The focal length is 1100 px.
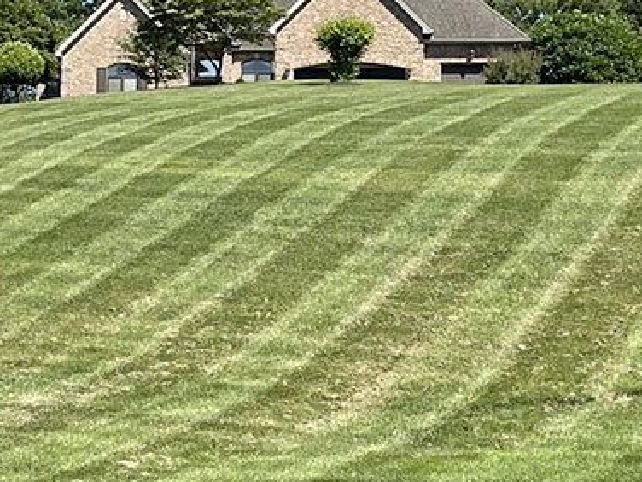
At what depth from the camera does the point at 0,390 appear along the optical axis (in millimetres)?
12275

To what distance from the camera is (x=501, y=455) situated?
388 inches

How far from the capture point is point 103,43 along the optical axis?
51013 millimetres

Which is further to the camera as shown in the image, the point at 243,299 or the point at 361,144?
the point at 361,144

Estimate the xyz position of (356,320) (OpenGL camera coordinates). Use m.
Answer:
(0.44, -1.01, -14.16)

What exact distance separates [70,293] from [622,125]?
12509 millimetres

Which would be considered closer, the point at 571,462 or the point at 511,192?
the point at 571,462

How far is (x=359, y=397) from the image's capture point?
39.6ft

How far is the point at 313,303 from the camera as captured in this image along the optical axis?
1474 centimetres

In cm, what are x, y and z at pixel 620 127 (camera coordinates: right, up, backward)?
(603, 229, -2266)

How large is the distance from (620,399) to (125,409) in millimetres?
5142

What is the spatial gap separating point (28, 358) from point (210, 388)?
2639 mm

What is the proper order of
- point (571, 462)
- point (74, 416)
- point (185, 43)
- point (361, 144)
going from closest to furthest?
point (571, 462), point (74, 416), point (361, 144), point (185, 43)

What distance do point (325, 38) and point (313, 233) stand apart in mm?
22421

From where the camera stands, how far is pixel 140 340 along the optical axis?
13.8 m

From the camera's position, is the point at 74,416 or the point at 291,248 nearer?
the point at 74,416

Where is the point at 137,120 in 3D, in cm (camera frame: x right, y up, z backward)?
(-462, 303, -2752)

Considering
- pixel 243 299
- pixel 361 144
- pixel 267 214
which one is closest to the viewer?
pixel 243 299

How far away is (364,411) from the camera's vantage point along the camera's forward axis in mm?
11665

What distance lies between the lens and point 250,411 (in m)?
11.6

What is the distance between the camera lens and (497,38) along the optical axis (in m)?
49.9

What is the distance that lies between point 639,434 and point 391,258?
6.32m

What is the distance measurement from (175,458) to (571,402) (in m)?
4.24
